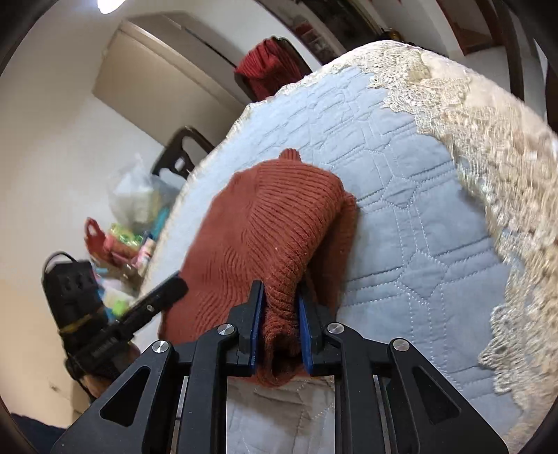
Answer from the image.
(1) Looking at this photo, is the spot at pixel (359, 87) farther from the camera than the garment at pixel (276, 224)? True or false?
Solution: true
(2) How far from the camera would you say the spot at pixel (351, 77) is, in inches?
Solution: 10.2 in
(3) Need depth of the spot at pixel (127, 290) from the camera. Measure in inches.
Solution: 24.3 in
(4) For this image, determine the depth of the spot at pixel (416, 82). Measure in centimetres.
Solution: 15.2 cm
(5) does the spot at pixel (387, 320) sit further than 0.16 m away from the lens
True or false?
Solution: false
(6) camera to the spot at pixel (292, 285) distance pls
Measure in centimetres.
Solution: 10.2 cm
